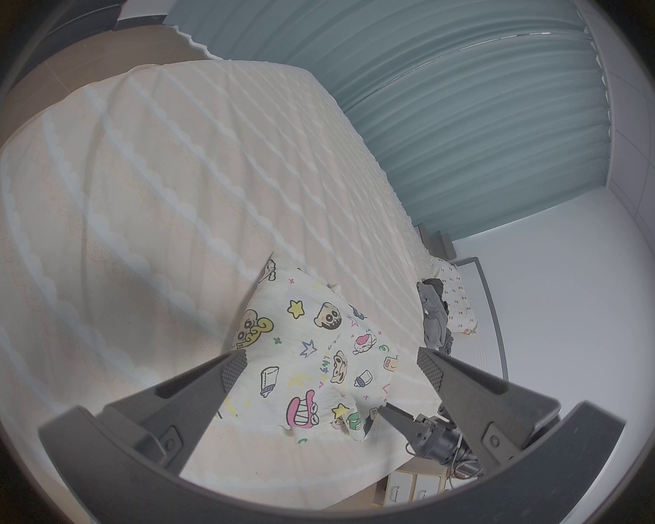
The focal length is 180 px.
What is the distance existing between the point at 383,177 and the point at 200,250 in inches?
43.92

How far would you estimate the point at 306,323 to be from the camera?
0.20 meters

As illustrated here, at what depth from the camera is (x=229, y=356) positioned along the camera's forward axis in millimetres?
81

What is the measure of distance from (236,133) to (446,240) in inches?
83.34

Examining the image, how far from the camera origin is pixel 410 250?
0.99 m

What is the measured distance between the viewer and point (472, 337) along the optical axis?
3.793ft

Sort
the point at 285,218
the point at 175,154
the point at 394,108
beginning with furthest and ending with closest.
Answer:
the point at 394,108, the point at 285,218, the point at 175,154

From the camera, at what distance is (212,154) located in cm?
21.0

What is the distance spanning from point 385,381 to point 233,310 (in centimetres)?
29.5

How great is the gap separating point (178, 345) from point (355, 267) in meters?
0.36

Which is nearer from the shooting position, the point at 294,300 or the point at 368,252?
the point at 294,300

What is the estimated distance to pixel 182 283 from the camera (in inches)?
5.90

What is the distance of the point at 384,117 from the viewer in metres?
1.03

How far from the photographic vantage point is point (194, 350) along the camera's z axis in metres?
0.14

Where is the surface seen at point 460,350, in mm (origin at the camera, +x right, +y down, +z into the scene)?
(1058, 708, 1158)

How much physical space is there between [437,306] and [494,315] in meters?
0.89

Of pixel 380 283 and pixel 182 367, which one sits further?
pixel 380 283

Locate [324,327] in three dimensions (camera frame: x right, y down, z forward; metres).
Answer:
(-0.004, 0.082, 0.222)

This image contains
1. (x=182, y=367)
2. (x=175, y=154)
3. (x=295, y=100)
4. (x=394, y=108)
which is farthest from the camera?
(x=394, y=108)

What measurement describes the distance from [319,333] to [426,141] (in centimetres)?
151.0

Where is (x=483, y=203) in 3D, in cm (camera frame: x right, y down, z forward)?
(150.8, -56.4, 137.2)

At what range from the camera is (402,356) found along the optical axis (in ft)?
1.63

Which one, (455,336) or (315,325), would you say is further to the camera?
(455,336)
